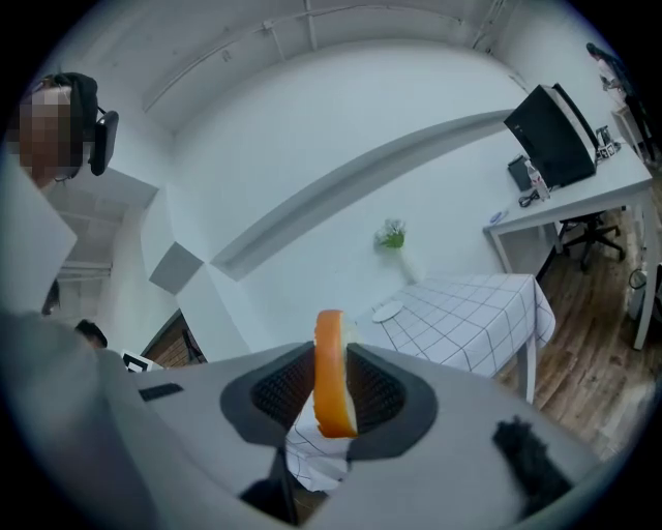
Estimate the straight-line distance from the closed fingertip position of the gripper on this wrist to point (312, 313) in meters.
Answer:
0.821

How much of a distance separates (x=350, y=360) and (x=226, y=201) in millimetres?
1015

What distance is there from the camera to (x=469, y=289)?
0.401 meters

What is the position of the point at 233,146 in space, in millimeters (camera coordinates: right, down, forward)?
(-644, -766, 774)

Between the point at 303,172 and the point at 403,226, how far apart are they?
580mm

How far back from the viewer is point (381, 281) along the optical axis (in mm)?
853

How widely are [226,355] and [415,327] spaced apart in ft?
3.244

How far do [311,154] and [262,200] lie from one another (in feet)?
1.180

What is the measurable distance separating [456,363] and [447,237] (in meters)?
0.825

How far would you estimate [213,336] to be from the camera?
2.432ft

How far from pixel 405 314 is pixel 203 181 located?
54.17 inches

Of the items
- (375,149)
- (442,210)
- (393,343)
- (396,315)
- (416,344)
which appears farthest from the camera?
(442,210)

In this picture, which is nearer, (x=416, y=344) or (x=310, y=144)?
(x=416, y=344)

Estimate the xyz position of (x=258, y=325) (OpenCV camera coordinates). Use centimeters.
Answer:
(-45.7, 38.3, 87.7)

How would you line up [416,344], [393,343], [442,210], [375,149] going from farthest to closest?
[442,210], [375,149], [393,343], [416,344]

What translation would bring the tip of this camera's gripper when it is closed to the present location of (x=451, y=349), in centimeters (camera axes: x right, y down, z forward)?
(25.9, 12.7, 15.0)

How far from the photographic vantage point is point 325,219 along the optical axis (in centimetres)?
88.2

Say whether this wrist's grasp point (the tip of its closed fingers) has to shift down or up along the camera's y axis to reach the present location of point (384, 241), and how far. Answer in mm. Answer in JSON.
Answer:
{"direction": "up", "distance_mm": 168}

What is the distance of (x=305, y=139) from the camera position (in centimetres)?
73.6

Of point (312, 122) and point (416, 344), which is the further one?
point (312, 122)

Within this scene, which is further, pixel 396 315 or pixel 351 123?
pixel 351 123

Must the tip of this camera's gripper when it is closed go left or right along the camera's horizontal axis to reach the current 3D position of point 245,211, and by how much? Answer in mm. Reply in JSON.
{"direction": "left", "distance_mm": 459}

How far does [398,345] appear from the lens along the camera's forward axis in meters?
0.403

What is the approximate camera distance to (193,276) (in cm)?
75.5

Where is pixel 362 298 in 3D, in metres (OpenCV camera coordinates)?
(0.173, 0.197, 0.861)

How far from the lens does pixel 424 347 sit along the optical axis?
1.059 ft

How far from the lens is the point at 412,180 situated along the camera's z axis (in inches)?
32.99
